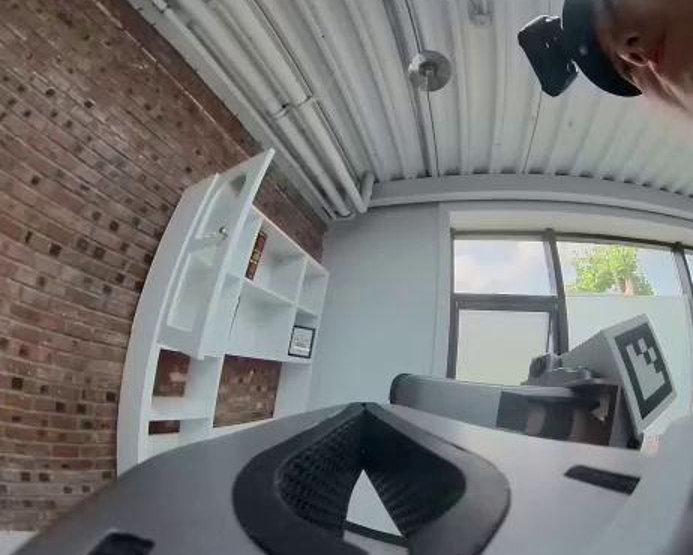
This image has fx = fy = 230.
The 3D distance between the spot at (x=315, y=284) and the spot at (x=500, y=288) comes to 153 centimeters.
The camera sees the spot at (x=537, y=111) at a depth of 102 centimeters.
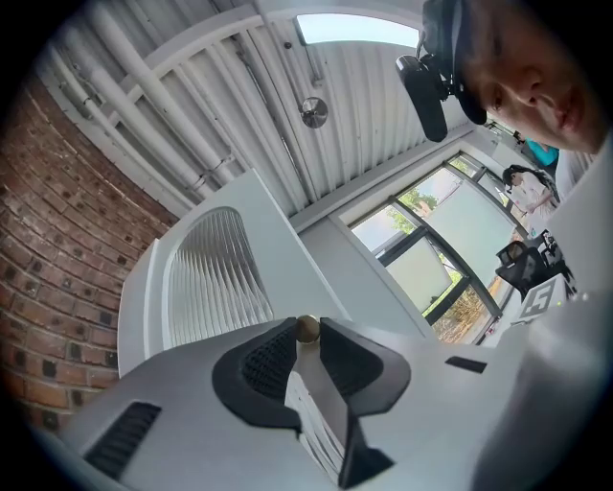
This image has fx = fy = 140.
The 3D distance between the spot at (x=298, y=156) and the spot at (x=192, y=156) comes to 92 centimeters.
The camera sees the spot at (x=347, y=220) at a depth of 187 centimeters.
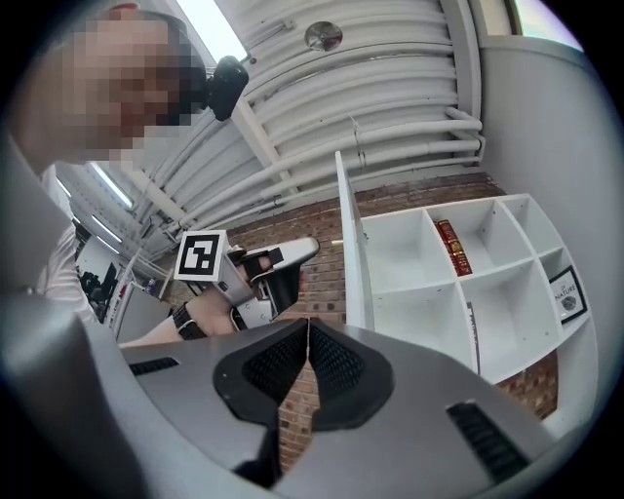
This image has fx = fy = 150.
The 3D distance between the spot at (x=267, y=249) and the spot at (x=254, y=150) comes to 132 centimeters.
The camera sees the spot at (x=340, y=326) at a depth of 9 centimeters.
